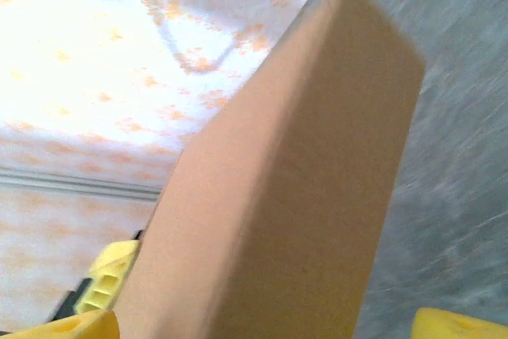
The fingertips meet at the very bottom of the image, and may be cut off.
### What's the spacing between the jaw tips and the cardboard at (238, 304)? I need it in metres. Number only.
0.030

